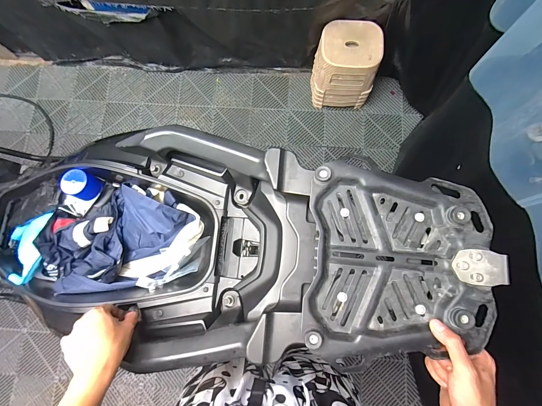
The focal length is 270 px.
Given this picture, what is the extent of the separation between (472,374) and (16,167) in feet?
5.273

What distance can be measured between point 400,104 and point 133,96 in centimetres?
144.4

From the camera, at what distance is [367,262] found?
0.386 m

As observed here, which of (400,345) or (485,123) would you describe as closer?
(400,345)

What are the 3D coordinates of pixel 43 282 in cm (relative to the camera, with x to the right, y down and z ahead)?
(-58.8, 20.7, 70.5)

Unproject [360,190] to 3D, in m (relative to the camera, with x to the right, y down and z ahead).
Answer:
(0.134, -0.019, 0.405)

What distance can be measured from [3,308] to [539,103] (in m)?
2.130

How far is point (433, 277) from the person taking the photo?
373mm

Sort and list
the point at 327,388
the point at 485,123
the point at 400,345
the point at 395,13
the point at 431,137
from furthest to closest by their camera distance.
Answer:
the point at 395,13, the point at 431,137, the point at 485,123, the point at 327,388, the point at 400,345

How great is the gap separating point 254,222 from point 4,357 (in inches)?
63.86

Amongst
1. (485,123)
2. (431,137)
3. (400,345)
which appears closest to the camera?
(400,345)

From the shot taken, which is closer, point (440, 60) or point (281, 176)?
point (281, 176)

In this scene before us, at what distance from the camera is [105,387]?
13.95 inches

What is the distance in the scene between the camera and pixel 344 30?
116.7cm

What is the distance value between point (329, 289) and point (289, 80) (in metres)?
1.351

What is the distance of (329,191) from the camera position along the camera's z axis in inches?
16.32

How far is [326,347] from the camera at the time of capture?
1.181 ft

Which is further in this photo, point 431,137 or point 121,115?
point 121,115

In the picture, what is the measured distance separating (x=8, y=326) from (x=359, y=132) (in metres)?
1.986

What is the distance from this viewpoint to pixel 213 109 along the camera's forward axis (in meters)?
1.484

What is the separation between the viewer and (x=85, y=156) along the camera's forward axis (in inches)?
27.87

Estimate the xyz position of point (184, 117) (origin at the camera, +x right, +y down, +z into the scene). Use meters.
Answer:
(-0.472, -0.469, 1.489)

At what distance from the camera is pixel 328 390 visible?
541 mm
